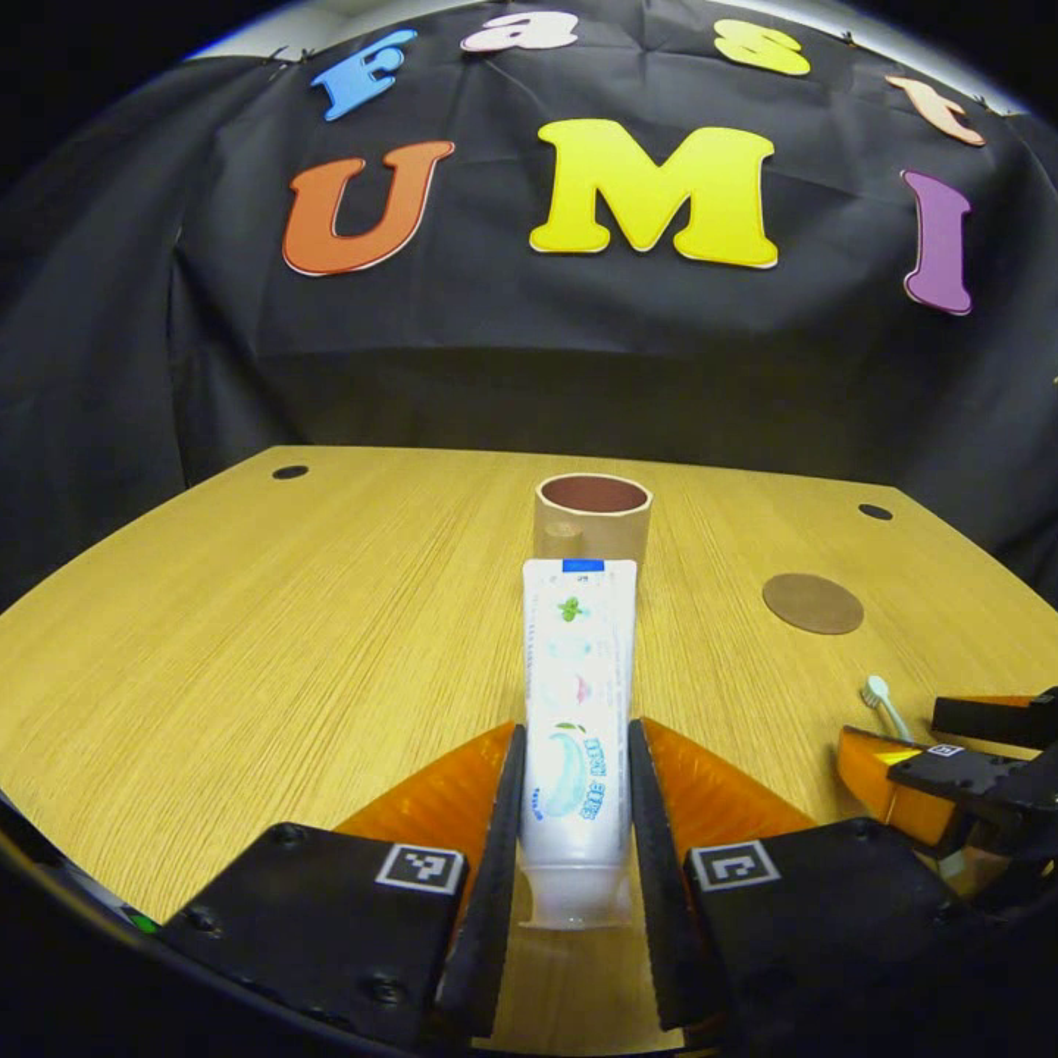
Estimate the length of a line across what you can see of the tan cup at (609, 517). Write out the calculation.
Actual size ≈ 6.8 cm
Edges: (535, 514), (650, 519)
Apparent size = sqrt((650 - 535)^2 + (519 - 514)^2) = 115 px
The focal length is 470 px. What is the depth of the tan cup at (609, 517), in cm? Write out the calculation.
Depth = focal length * actual size / apparent size = 470 * 6.8 / 115 = 27.8 cm
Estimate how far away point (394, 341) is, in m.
0.58
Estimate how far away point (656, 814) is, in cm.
9.3
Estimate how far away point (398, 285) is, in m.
0.54
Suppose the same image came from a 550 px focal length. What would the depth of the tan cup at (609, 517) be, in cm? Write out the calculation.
Depth = focal length * actual size / apparent size = 550 * 6.8 / 115 = 32.5 cm
